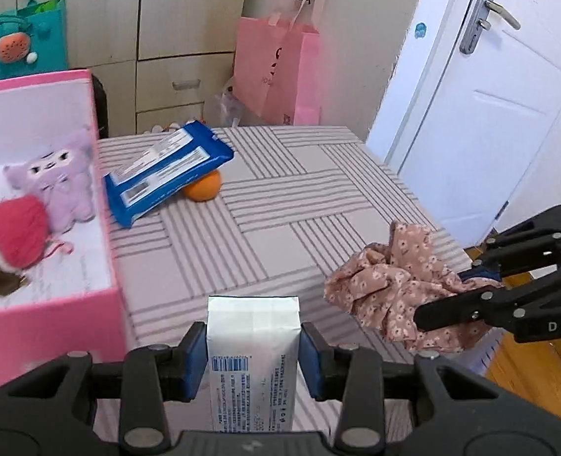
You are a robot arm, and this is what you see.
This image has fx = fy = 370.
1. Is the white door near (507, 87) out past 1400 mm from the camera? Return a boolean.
false
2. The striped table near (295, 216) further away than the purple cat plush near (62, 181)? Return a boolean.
true
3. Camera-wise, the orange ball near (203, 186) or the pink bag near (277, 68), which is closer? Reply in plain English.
Of the orange ball near (203, 186) and the pink bag near (277, 68), nearest the camera position is the orange ball.
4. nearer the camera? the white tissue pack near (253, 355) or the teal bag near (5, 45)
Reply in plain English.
Comparing how far the white tissue pack near (253, 355) and the teal bag near (5, 45) are from the camera, the nearer is the white tissue pack.
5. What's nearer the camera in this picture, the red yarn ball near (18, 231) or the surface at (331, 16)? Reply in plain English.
Of the red yarn ball near (18, 231) and the surface at (331, 16), the shallower in depth is the red yarn ball near (18, 231).
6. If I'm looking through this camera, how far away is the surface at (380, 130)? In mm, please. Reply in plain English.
The image puts the surface at (380, 130) at a depth of 788 mm.
